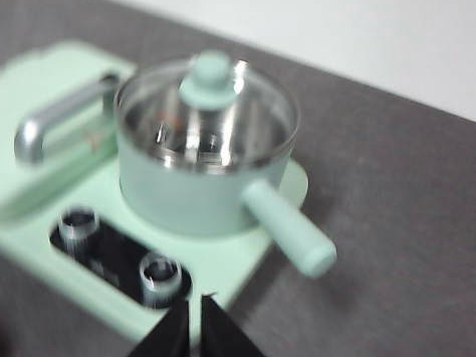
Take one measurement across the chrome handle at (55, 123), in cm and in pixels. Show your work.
Real size: about 12.1 cm
Edges: (15, 152), (119, 78)
Size in the image = sqrt((119 - 15)^2 + (152 - 78)^2) = 128 px
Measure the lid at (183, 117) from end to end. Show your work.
Real size: about 14.9 cm
Edges: (122, 130), (289, 97)
Size in the image = sqrt((289 - 122)^2 + (130 - 97)^2) = 170 px
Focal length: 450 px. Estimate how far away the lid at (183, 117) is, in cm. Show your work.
Depth = focal length * real size / size in the image = 450 * 14.9 / 170 = 39.4 cm
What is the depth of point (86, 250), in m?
0.376
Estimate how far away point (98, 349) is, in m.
0.376
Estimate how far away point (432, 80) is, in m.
0.670
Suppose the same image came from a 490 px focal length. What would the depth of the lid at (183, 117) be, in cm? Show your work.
Depth = focal length * real size / size in the image = 490 * 14.9 / 170 = 42.9 cm
